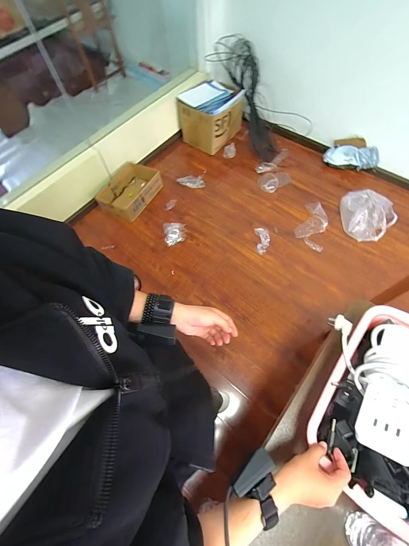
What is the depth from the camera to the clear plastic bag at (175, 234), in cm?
160.2
